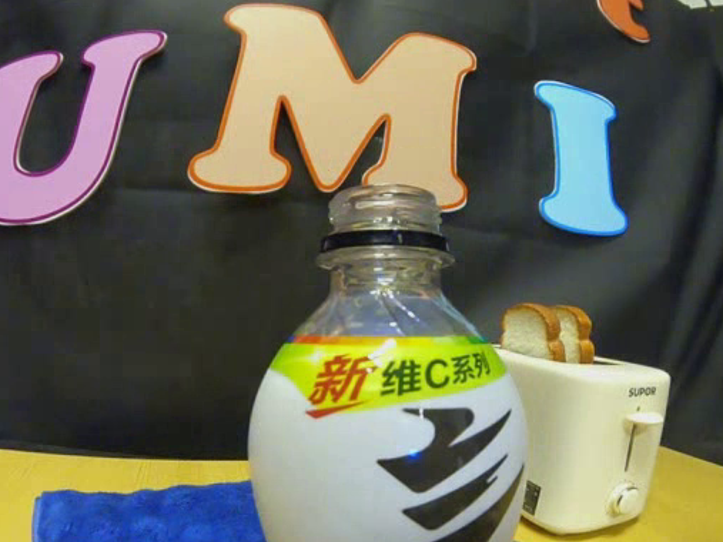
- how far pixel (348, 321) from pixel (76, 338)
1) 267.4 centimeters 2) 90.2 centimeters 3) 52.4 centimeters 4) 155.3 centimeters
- 3)
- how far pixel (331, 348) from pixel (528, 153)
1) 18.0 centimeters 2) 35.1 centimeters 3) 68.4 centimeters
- 3)
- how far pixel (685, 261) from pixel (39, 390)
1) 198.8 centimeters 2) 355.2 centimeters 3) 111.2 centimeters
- 3)
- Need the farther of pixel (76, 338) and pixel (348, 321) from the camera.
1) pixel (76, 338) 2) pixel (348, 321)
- 1)
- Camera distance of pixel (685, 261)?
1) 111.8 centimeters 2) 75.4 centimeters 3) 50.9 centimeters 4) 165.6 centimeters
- 2)
